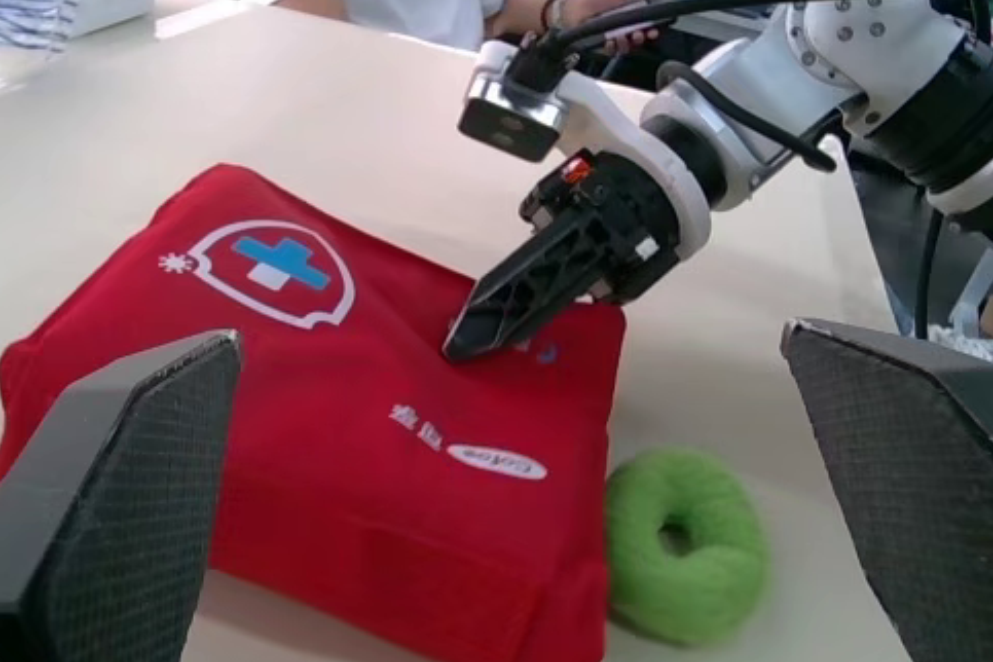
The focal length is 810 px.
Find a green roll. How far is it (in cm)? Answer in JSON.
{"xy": [687, 541], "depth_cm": 26.4}
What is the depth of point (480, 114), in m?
0.306
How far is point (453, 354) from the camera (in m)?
0.281
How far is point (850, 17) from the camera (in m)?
0.305
